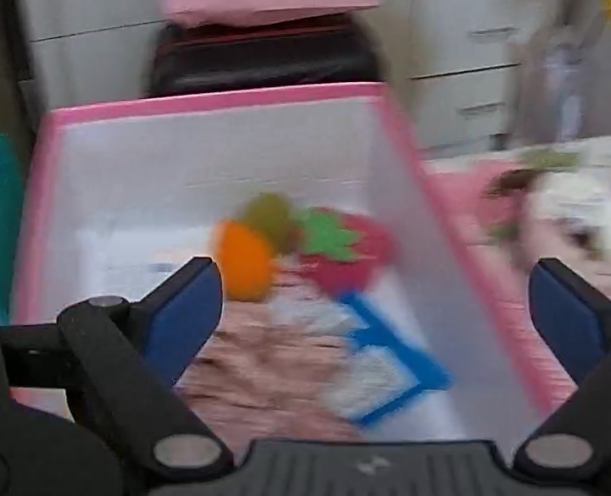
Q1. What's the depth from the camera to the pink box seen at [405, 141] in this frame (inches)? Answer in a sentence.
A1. In this image, the depth of the pink box seen at [405, 141] is roughly 14.1 in.

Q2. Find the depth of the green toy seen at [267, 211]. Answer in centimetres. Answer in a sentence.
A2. The green toy seen at [267, 211] has a depth from the camera of 40.2 cm.

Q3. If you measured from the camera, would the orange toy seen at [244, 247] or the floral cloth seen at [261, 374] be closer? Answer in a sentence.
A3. Checking the orange toy seen at [244, 247] against the floral cloth seen at [261, 374], the one with less depth is the floral cloth.

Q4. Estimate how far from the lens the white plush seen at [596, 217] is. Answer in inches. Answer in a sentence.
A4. From where the picture was taken, the white plush seen at [596, 217] is about 14.5 in away.

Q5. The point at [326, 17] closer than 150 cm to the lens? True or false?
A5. true

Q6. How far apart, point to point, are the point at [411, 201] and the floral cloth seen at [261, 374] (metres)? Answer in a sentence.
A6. Measured point to point, the point at [411, 201] and the floral cloth seen at [261, 374] are 0.135 m apart.

